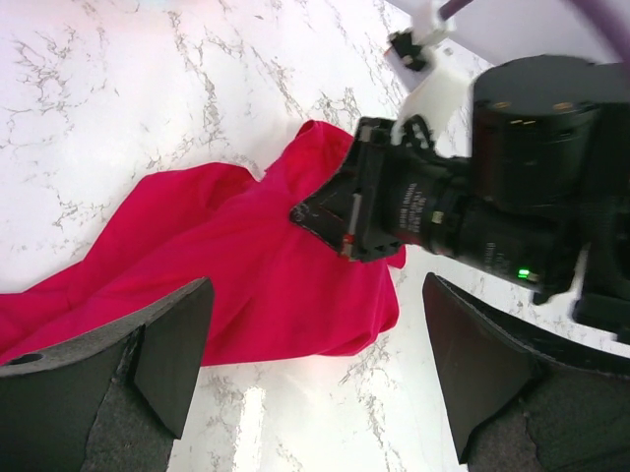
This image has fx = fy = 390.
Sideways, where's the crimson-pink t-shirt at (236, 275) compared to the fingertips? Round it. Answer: Left by 7 centimetres.
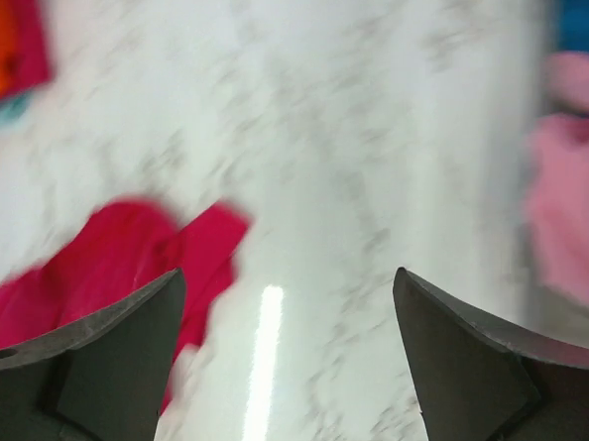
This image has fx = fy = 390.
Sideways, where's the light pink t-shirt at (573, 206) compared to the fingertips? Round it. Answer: Right by 20 centimetres.
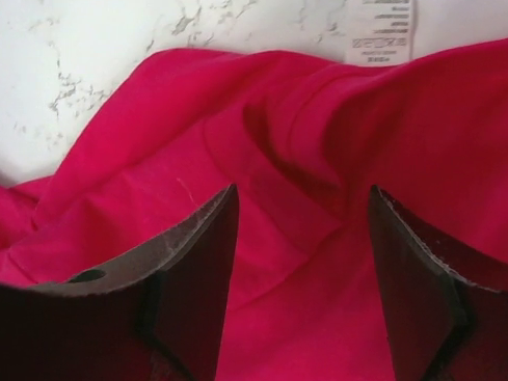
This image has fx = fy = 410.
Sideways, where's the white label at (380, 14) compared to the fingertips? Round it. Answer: Right by 3 centimetres.
